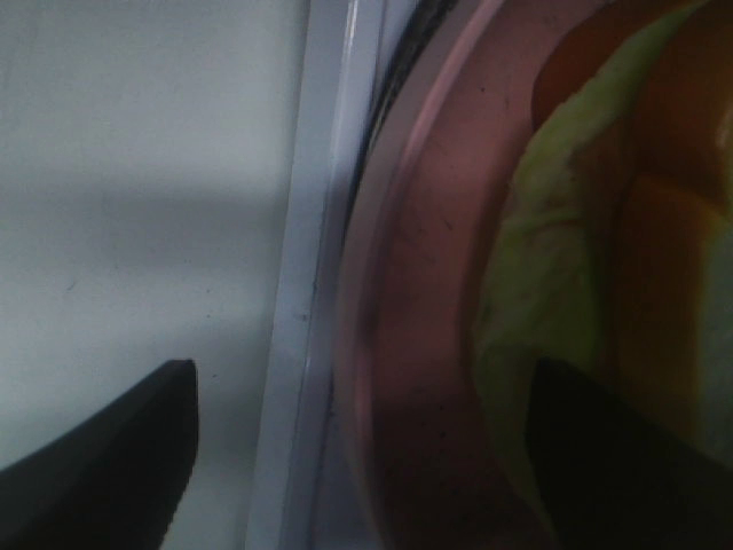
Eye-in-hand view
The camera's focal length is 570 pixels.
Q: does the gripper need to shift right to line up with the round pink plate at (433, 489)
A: yes
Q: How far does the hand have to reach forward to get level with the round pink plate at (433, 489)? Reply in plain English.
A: Projected onto the approach axis, the distance from the fingertips to the round pink plate at (433, 489) comes to 2.6 centimeters.
